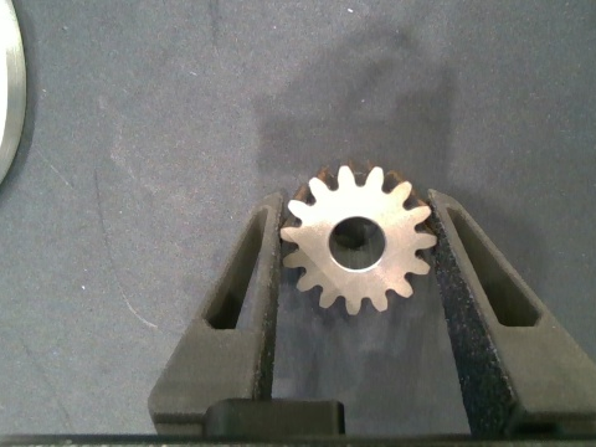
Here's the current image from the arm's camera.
- how far past pixel (473, 293) is pixel (374, 324), depth-wise
(Unit: inches) A rough figure will do. Say it as you would aloud.
- two inches
- Which one is less deep in the scene, the silvery gear at (356, 240) or pixel (8, 348)?
- the silvery gear at (356, 240)
- Pick the nearer of pixel (99, 322) and pixel (316, 173).
- pixel (316, 173)
